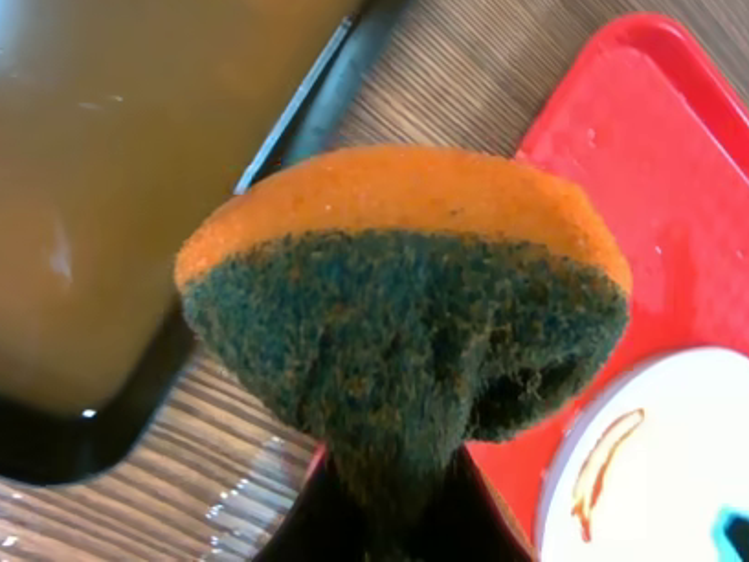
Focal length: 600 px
How far do the arm's fingertips sit from the sponge? Answer: 1.5 inches
